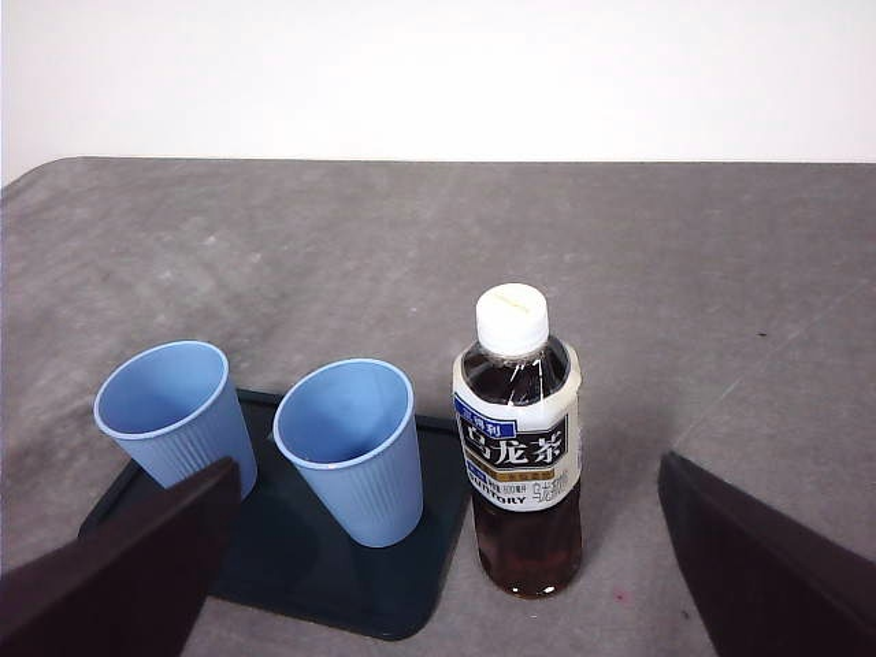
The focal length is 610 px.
A person faces the camera. To push the blue cup at (345, 430) toward the bottle at (518, 375), which way should they slide it, their left or right?

left

If the cap at (512, 308) and the blue cup at (345, 430) were slid sideways until both sat on one line of sight from the camera, which would be hidden behind the other, the blue cup at (345, 430) or the cap at (512, 308)?

the blue cup

If the tray at (293, 564) is the target, which direction of camera turn would worsen the aim, right or left?

right

Which side of the blue cup at (345, 430) is the bottle at (518, 375) not on, left or right?

left

Moving the tray at (293, 564) away from the photo's centre by pulling: which side is the puller on, left or right?

left

In a camera coordinate system whose z axis points into the scene, would the cap at (512, 308) sit at a higher z than the blue cup at (345, 430)?

no

